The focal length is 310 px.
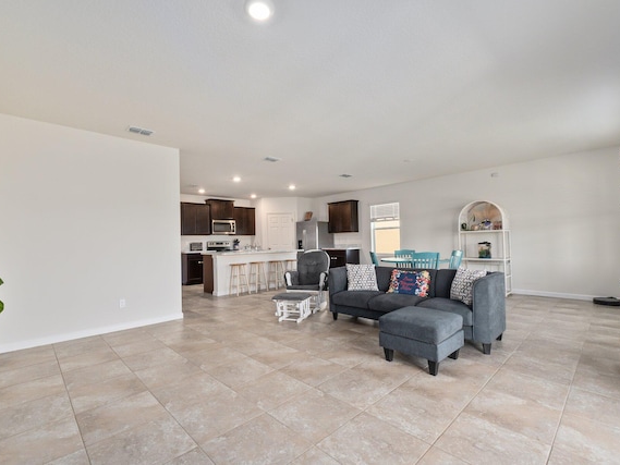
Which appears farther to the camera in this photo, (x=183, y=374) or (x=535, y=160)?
(x=535, y=160)

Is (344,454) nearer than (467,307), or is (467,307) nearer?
(344,454)

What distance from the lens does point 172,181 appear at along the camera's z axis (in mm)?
4705

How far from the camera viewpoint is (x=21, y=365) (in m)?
3.05

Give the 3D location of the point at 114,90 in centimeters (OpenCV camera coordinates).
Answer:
(-189, -137, 298)

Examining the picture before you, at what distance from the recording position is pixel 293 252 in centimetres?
838

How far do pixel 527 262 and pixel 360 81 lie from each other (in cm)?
542

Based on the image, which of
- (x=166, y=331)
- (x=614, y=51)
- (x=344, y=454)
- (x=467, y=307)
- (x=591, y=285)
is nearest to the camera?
(x=344, y=454)

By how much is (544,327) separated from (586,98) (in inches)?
107

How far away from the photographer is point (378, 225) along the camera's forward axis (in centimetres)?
881

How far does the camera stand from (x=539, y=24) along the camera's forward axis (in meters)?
2.20

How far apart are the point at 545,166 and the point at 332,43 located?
5588mm

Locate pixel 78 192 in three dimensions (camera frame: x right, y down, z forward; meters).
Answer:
(-2.94, -0.51, 3.91)

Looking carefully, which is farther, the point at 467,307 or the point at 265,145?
the point at 265,145

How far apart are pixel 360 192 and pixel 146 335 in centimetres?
682

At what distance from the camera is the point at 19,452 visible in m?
1.77

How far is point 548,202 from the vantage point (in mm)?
5946

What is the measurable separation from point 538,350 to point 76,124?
579 cm

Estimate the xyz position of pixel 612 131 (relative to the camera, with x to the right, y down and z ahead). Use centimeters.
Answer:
(430, -144, 453)

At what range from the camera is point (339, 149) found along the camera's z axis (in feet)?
16.7

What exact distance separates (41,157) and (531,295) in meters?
8.15

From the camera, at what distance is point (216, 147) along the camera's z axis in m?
4.80

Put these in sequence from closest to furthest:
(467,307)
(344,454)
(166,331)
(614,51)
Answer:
1. (344,454)
2. (614,51)
3. (467,307)
4. (166,331)
